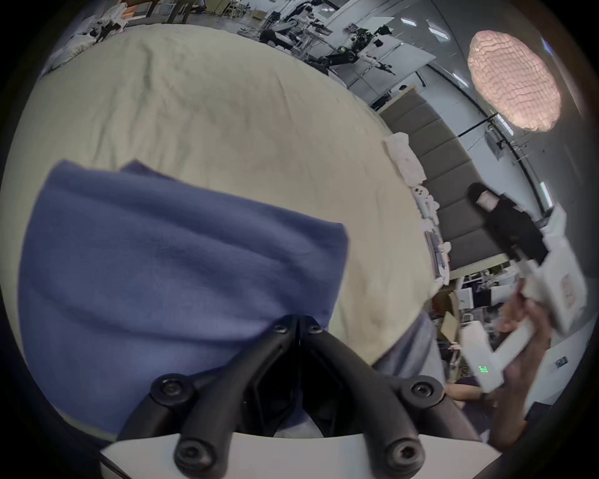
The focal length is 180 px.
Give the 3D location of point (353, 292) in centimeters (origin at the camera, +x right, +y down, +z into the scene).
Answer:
(6.4, 6.2, 19.7)

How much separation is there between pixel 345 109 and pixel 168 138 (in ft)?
1.897

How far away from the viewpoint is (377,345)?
0.193 meters

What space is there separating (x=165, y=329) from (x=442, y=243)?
96.0 centimetres

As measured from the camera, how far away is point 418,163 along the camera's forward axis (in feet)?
2.061

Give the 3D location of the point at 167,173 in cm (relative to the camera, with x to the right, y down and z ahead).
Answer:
(-10.9, -5.5, 11.3)

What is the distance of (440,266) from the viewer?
51.9 cm

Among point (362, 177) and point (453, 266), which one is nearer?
point (362, 177)

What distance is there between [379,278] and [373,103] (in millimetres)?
2982

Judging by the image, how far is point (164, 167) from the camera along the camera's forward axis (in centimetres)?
11.2

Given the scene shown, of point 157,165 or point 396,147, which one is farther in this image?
point 396,147

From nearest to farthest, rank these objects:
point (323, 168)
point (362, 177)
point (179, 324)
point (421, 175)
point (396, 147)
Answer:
point (179, 324) < point (323, 168) < point (362, 177) < point (396, 147) < point (421, 175)

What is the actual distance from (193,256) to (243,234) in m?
0.040

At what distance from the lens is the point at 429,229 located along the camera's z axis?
55.7cm

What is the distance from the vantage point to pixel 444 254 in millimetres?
610

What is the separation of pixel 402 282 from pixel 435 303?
2150 millimetres

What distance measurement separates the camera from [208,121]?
153mm

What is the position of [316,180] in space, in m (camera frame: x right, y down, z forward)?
(0.022, -0.079, 0.225)

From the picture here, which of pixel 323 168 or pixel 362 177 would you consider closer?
pixel 323 168

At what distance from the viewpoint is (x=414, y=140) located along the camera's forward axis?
79.3 centimetres

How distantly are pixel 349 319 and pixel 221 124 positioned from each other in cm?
26.6

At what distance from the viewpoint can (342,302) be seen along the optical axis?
0.181m

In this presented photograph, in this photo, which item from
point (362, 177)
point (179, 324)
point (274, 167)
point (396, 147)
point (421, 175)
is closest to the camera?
point (179, 324)
